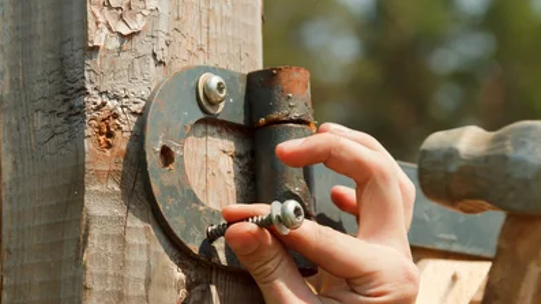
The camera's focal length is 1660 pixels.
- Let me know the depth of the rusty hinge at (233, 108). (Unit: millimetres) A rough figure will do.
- 787 mm
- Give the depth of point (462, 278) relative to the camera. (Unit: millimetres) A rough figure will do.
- 941 mm
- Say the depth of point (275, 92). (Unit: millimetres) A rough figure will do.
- 786 mm
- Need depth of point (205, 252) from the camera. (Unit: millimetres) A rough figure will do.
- 760 mm
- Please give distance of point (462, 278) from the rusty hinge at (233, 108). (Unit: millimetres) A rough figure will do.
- 218 mm
